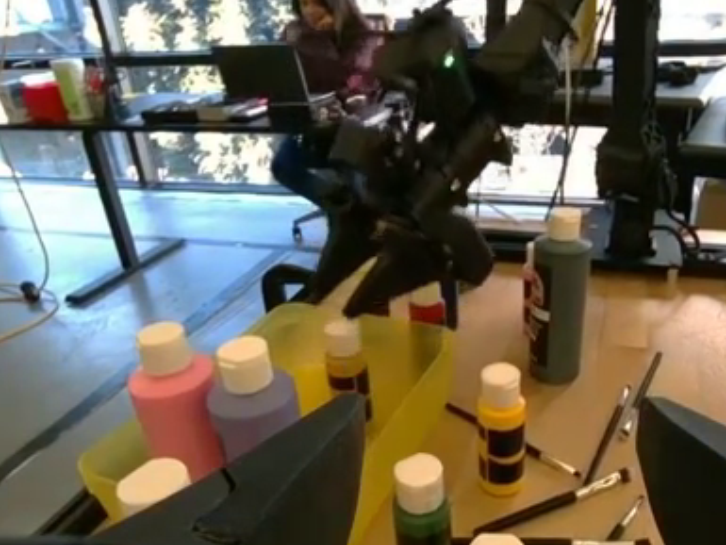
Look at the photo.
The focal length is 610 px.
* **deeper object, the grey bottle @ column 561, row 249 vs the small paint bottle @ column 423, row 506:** grey bottle
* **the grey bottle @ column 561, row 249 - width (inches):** 1.8
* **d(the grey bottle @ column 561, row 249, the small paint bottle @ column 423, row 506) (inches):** 10.5
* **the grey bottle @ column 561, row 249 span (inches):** 6.5
